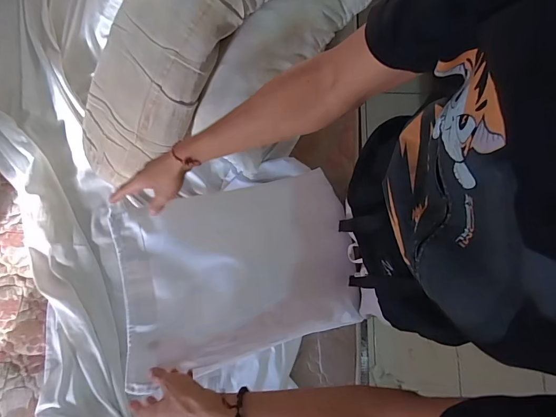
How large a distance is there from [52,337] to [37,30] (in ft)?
2.536

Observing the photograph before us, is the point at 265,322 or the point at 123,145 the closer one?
the point at 265,322

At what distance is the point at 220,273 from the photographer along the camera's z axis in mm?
665

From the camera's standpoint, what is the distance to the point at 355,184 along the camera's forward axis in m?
0.578

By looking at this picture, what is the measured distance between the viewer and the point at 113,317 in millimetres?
828

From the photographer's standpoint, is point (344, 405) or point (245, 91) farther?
point (245, 91)

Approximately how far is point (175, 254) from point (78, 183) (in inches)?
16.49

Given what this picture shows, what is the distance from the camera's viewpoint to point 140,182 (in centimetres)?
55.1

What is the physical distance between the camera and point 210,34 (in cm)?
68.5

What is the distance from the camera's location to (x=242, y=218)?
2.329ft

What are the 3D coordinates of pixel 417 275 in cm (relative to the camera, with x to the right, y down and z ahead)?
(14.9, 7.2, 38.2)

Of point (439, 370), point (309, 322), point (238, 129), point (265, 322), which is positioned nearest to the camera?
point (238, 129)

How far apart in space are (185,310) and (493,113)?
557 mm

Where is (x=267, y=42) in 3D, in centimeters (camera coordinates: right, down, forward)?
(-2.3, -36.4, 78.4)

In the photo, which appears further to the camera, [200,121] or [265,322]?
[200,121]

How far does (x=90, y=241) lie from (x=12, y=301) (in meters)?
0.218

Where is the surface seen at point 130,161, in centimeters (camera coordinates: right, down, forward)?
(-31.3, -10.0, 76.0)

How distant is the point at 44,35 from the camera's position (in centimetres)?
93.5

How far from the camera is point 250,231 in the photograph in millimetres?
704

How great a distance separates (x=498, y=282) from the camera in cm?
27.8

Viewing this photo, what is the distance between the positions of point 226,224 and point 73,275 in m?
0.424

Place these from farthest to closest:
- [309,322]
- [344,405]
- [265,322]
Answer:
[309,322] → [265,322] → [344,405]

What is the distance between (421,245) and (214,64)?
58.4 cm
